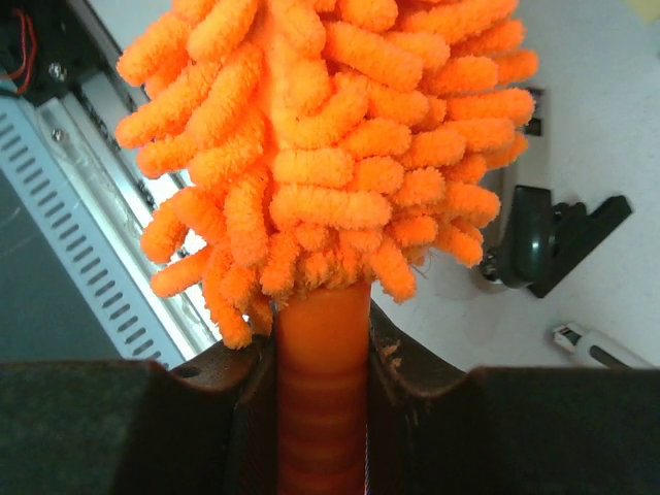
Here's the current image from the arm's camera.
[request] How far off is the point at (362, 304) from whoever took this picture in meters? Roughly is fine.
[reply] 0.10 m
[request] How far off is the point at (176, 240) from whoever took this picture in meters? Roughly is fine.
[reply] 0.09 m
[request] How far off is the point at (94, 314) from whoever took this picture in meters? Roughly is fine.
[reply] 0.32 m
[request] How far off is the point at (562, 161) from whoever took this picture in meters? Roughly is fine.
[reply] 0.32 m
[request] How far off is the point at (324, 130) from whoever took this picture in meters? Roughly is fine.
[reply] 0.08 m
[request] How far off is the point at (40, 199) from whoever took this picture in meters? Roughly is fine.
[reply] 0.32 m
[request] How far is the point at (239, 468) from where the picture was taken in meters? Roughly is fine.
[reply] 0.06 m
